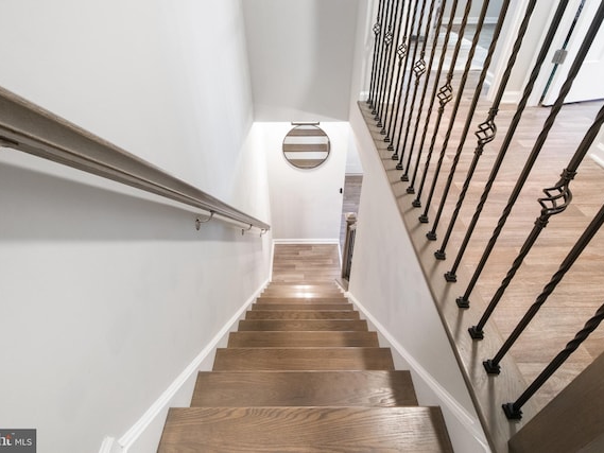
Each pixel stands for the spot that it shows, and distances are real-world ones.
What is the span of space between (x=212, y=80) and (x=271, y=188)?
13.0 feet

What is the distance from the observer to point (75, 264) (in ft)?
2.43

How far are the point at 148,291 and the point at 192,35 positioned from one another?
3.86 ft

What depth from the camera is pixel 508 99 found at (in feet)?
8.98

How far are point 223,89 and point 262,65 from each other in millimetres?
1237

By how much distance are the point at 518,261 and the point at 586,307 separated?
1.88 ft

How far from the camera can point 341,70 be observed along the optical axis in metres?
3.32

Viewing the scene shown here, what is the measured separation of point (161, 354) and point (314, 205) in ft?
16.5

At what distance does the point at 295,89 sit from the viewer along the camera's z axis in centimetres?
344

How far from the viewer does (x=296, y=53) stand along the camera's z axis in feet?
10.4

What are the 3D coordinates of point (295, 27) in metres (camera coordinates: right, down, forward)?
(-0.06, -1.79, 3.02)

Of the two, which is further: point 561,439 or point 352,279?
point 352,279

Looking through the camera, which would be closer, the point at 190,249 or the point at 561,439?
the point at 561,439

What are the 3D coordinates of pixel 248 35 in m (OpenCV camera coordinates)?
(-0.48, -1.72, 3.02)

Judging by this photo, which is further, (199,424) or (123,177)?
(199,424)

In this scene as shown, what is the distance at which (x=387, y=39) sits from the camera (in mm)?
2188

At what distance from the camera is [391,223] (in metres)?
1.93

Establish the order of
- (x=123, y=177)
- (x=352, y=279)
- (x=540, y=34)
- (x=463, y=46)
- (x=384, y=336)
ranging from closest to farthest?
(x=123, y=177)
(x=384, y=336)
(x=540, y=34)
(x=352, y=279)
(x=463, y=46)

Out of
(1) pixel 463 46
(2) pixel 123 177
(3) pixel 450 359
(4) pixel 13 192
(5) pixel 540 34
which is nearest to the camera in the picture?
(4) pixel 13 192

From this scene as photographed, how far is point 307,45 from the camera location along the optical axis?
10.3 ft

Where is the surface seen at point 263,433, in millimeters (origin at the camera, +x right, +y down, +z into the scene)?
(-135, 734, 1195)

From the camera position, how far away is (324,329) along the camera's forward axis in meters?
2.65

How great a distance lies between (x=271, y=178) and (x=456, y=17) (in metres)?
4.67
